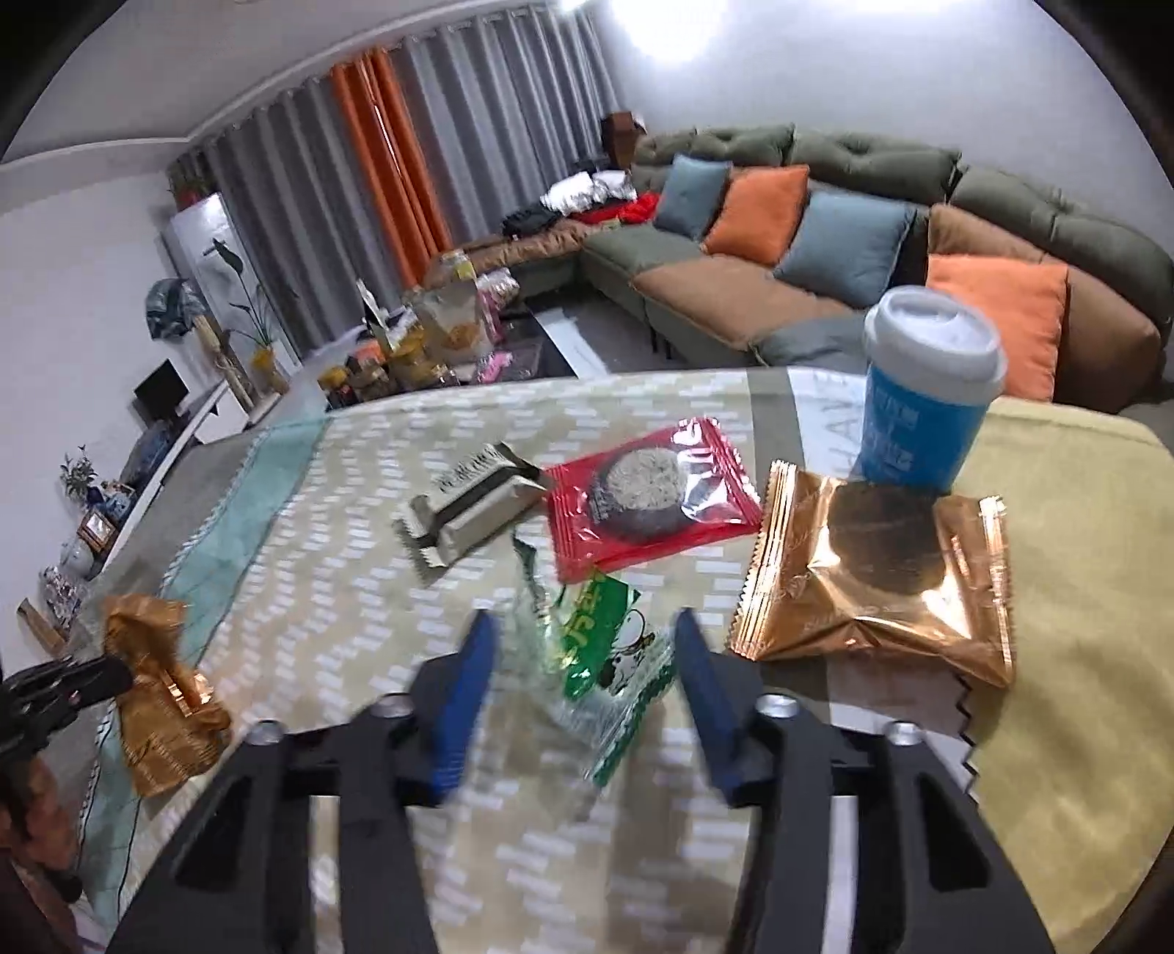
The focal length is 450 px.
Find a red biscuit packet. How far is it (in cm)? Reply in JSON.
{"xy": [670, 492], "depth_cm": 16.5}
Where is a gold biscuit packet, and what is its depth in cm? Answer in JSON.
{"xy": [853, 564], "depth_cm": 12.3}
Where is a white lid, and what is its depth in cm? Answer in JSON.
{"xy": [931, 343], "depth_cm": 9.5}
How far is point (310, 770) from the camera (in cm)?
6.0
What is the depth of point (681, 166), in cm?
153.1
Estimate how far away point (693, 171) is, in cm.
147.2
